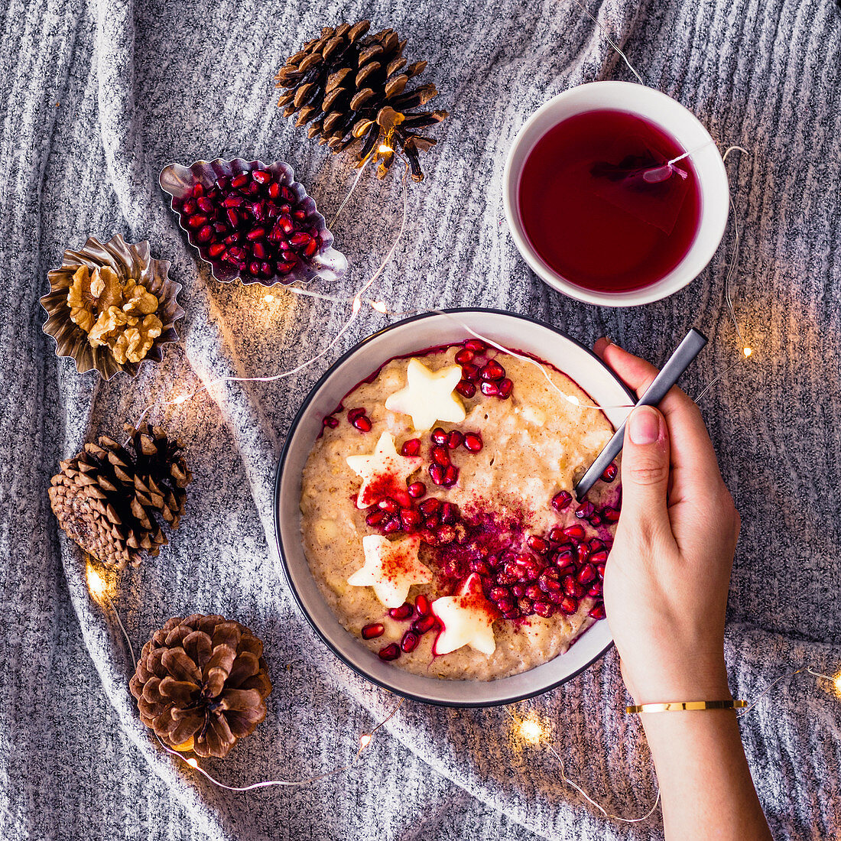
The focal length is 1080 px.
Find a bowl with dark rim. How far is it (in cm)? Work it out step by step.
Location: (311, 430)
Endpoints: (405, 696), (459, 309)
Size in the image = √((459 - 405)² + (696 - 309)²) = 391 px
Actual size ≈ 17.2 cm
Depth = focal length · actual size / size in the image = 1080 · 17.2 / 391 = 47.5 cm
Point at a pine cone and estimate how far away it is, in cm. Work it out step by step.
Location: (359, 94)
Endpoints: (297, 52), (433, 144)
Size in the image = √((433 - 297)² + (144 - 52)²) = 164 px
Actual size ≈ 7.2 cm
Depth = focal length · actual size / size in the image = 1080 · 7.2 / 164 = 47.4 cm
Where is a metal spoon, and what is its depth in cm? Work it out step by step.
Location: (646, 400)
Endpoints: (575, 495), (699, 334)
Size in the image = √((699 - 575)² + (495 - 334)²) = 203 px
Actual size ≈ 8.6 cm
Depth = focal length · actual size / size in the image = 1080 · 8.6 / 203 = 45.8 cm
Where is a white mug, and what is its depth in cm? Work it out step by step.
Location: (669, 124)
Endpoints: (546, 103), (707, 261)
Size in the image = √((707 - 546)² + (261 - 103)²) = 226 px
Actual size ≈ 9.7 cm
Depth = focal length · actual size / size in the image = 1080 · 9.7 / 226 = 46.4 cm
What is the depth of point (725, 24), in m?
0.52
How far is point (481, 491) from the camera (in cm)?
48.0
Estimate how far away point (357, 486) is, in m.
0.48
